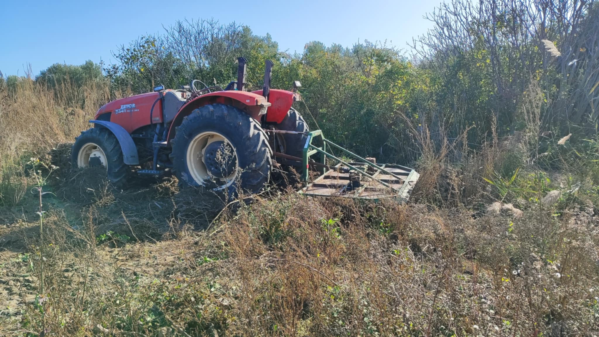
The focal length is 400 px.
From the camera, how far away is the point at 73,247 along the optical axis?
3410 millimetres

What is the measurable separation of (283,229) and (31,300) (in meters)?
1.93

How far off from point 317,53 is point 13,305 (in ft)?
29.9

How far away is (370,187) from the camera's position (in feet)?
14.1

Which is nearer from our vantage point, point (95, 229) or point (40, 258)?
point (40, 258)

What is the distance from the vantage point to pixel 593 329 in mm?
2021

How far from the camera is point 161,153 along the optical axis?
5.46 metres

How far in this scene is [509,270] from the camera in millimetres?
2818

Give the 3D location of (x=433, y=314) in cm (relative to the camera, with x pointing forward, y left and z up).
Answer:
(218, -73, -80)

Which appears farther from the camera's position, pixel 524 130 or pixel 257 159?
pixel 524 130

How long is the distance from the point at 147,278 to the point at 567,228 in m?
3.21

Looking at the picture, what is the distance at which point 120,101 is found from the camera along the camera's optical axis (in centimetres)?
601

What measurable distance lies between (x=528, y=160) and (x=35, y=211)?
5.72 metres

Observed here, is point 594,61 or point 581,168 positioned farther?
point 594,61

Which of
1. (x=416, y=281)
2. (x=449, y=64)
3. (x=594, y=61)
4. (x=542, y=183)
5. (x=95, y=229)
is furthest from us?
(x=449, y=64)

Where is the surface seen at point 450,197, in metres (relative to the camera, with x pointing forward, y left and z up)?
(4.89, -1.84, -0.36)

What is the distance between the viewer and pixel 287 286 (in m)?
2.58

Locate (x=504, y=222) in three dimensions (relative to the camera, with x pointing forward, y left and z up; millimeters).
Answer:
(3422, -1748, -461)

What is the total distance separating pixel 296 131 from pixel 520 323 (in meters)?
3.54

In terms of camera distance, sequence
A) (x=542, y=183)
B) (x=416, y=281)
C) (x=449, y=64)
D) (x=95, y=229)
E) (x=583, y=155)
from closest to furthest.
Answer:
1. (x=416, y=281)
2. (x=95, y=229)
3. (x=542, y=183)
4. (x=583, y=155)
5. (x=449, y=64)

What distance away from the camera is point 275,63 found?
9922 mm

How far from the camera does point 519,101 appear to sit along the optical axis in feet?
22.5

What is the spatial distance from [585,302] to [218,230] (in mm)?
2799
